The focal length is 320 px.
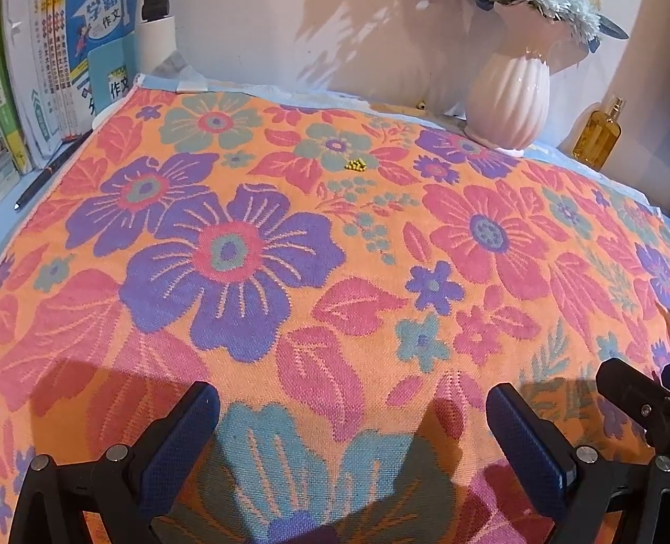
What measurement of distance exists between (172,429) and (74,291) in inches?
4.47

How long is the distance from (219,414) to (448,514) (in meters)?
0.10

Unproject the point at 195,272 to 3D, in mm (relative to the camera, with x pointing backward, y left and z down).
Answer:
(-151, 70, 0)

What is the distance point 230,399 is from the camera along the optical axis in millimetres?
113

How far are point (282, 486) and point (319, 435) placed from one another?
2.4cm

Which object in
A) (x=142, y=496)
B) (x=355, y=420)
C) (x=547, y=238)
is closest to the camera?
(x=142, y=496)

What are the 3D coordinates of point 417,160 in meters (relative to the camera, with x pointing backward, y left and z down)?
(-0.254, -0.069, -0.095)

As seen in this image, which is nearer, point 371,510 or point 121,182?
point 371,510

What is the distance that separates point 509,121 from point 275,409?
1.065 feet

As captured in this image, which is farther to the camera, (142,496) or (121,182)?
(121,182)

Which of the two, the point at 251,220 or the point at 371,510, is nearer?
the point at 371,510

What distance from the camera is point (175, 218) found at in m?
0.17

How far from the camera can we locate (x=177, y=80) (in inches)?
11.28

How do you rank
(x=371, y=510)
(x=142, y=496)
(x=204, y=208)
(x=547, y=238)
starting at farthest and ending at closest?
(x=547, y=238) > (x=204, y=208) > (x=371, y=510) > (x=142, y=496)

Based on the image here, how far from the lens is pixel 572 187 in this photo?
0.914 ft

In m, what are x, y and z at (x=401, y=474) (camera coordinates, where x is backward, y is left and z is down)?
(-0.100, -0.024, 0.075)

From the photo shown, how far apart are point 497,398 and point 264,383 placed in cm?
8.8

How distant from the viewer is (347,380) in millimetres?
124

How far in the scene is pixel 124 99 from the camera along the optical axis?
252 millimetres

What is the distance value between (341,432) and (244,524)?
51 millimetres

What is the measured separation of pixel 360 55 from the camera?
1.121 ft

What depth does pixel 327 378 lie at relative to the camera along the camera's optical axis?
12.4 cm

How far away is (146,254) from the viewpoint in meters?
0.15
